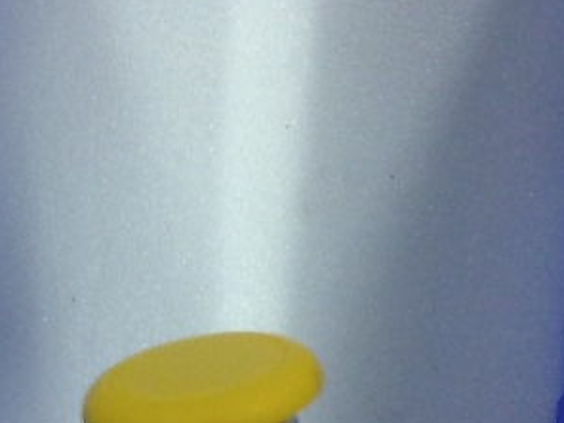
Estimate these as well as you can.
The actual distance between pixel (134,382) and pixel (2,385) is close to 10.6 centimeters.
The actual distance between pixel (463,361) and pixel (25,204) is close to 13.0 centimeters.
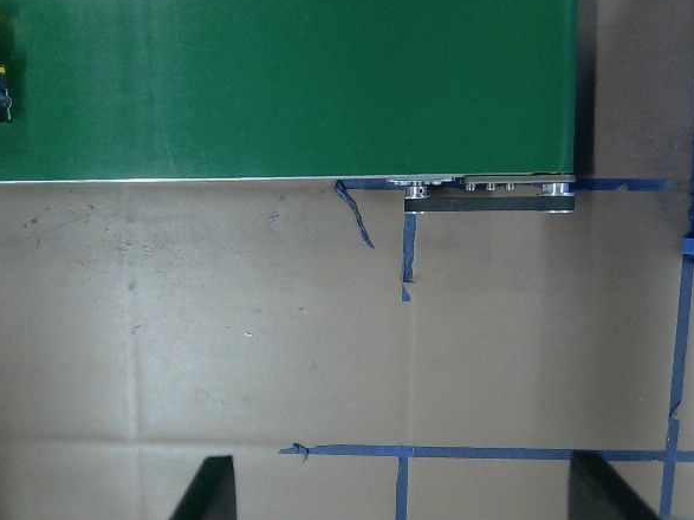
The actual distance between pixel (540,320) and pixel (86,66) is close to 41.3 centimeters.
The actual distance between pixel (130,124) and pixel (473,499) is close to 42.8 centimeters.
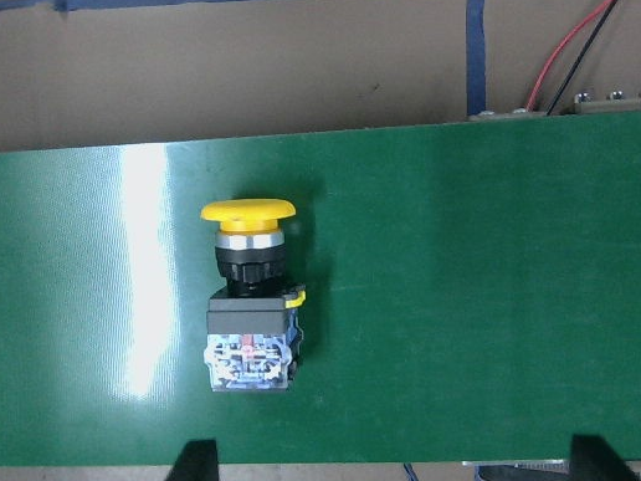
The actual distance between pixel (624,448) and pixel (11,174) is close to 30.5 centimeters.
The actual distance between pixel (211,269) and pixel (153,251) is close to 2.9 centimeters.
